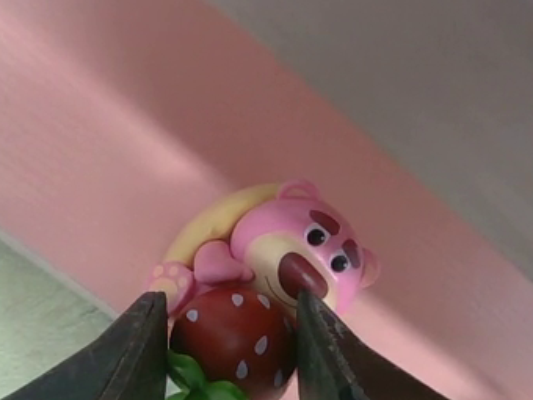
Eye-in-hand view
**Question:** In a straight line, how far is the pink bear from the fingertips?
[A] 0.04 metres
[B] 0.02 metres
**Answer:** [B]

